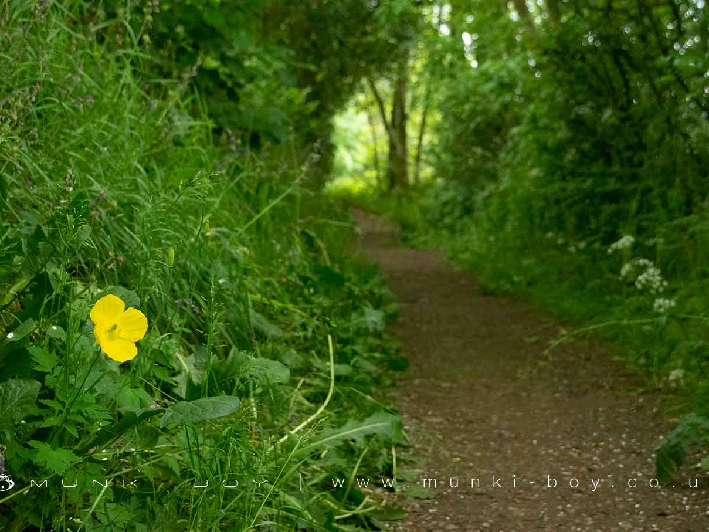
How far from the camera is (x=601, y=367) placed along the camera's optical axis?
13.9 feet

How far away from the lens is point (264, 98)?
5879 mm

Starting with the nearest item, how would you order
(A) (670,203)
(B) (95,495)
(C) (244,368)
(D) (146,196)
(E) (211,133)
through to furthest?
(B) (95,495)
(C) (244,368)
(D) (146,196)
(E) (211,133)
(A) (670,203)

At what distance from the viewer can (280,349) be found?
3.14 meters

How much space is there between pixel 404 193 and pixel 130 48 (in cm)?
1364

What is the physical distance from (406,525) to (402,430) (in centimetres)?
66

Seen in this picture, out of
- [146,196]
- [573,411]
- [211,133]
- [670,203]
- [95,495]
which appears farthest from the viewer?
[670,203]

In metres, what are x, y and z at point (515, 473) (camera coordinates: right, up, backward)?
(0.52, -0.67, -2.85)

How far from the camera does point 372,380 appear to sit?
3.63 metres

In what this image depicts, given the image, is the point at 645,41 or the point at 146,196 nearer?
the point at 146,196

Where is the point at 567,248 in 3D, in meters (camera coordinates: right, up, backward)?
(1.60, 0.13, -6.66)

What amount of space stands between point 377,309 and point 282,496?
273 centimetres

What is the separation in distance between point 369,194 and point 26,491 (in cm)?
1857

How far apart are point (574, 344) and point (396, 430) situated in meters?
2.19

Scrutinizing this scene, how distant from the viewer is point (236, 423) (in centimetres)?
197

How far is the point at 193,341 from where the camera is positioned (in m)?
2.98

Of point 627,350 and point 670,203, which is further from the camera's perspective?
point 670,203

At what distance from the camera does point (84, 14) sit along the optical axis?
13.0ft

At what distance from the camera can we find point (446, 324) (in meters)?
5.46

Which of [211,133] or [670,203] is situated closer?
[211,133]

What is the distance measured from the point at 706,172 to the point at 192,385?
4.05 meters

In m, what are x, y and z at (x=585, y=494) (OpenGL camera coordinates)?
(0.70, -0.69, -2.66)

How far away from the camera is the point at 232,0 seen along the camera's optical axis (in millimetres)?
4934
